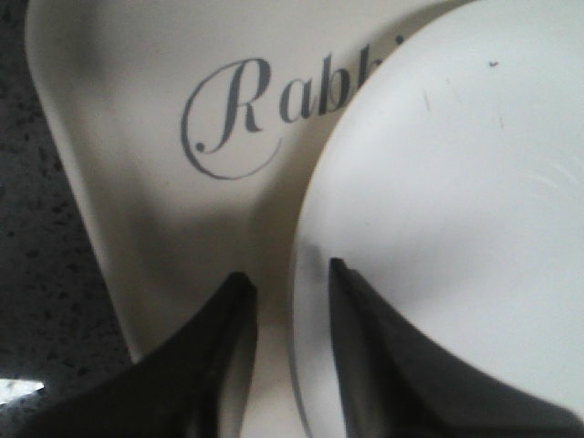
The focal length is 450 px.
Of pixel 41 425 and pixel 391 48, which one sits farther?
pixel 391 48

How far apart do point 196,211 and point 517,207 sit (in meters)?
0.114

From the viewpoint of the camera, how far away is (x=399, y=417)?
7.1 cm

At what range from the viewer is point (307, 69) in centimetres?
13.4

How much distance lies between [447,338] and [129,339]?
10.2 centimetres

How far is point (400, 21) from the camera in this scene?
14.3 cm

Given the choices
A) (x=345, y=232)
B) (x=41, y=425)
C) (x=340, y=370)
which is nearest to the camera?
(x=41, y=425)

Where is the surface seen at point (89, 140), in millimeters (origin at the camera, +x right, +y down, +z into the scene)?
(-50, -14, 112)

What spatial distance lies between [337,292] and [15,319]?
0.266ft

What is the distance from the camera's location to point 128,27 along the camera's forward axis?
0.390ft

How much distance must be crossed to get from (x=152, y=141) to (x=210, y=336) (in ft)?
0.195

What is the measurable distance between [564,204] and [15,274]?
180 millimetres

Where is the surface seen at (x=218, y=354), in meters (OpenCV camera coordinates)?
(-0.013, 0.028, 0.081)

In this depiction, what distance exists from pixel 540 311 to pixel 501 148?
0.062 m

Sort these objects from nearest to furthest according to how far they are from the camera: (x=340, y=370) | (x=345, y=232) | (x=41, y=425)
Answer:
(x=41, y=425), (x=340, y=370), (x=345, y=232)

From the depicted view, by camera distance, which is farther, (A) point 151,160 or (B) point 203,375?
(A) point 151,160

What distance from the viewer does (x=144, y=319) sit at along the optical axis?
12.2 centimetres

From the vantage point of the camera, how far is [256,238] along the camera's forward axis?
0.430 feet

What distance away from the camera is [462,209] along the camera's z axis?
0.153 metres

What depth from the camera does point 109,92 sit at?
11.8cm

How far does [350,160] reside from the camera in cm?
13.5

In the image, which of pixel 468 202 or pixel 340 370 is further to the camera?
pixel 468 202

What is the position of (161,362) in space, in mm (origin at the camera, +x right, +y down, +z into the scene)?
(-22, 28, 76)
